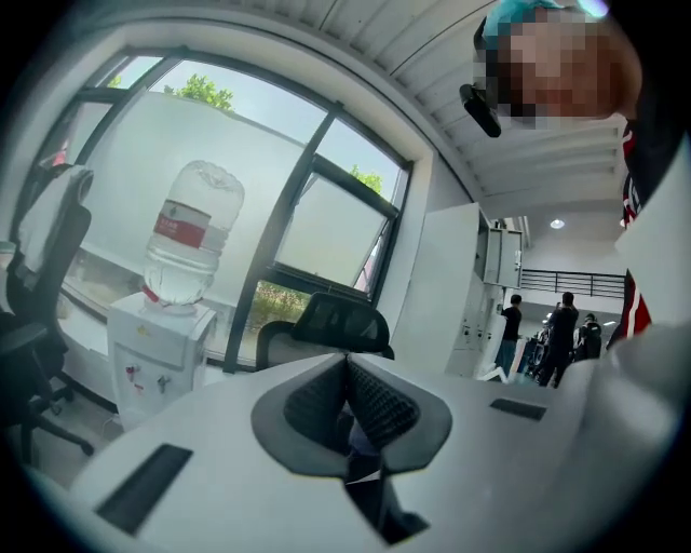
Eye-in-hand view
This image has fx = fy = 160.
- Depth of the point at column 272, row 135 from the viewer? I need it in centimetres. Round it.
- 96 cm.
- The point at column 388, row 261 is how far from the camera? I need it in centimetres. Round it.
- 146 cm.
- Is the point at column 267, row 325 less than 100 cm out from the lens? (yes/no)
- Yes.
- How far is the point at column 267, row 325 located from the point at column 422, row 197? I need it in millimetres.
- 1561 mm.
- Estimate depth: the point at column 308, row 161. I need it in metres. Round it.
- 1.04 m.
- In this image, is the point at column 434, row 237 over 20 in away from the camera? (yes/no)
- Yes.
